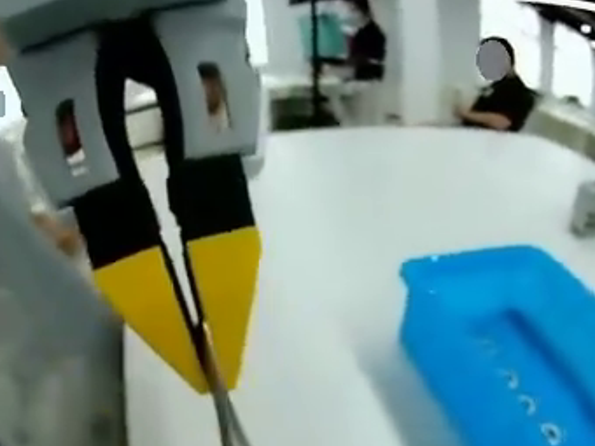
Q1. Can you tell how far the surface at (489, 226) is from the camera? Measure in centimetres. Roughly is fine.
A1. approximately 37 cm

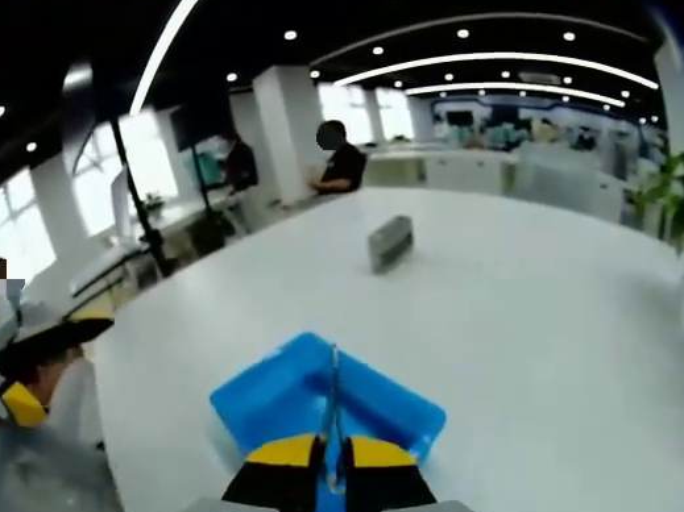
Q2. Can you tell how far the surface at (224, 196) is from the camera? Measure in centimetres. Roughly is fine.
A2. approximately 212 cm

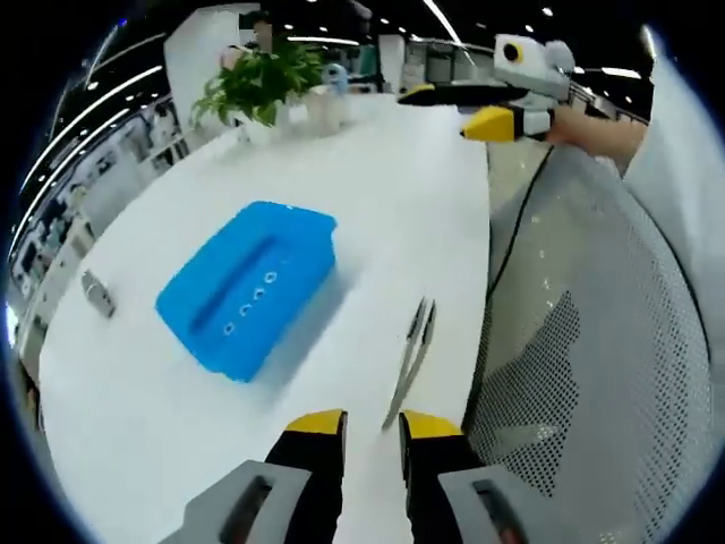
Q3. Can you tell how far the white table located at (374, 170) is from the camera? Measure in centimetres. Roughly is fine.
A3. approximately 38 cm

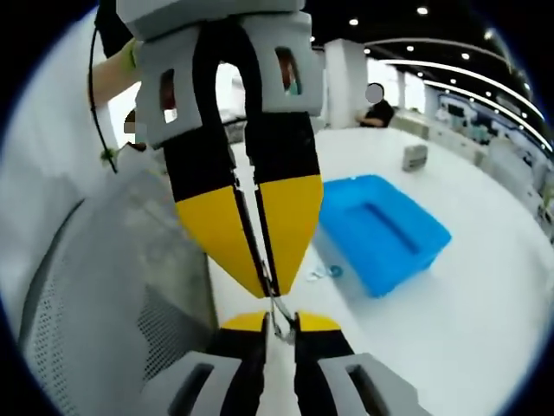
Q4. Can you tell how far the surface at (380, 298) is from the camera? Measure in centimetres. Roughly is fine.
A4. approximately 16 cm

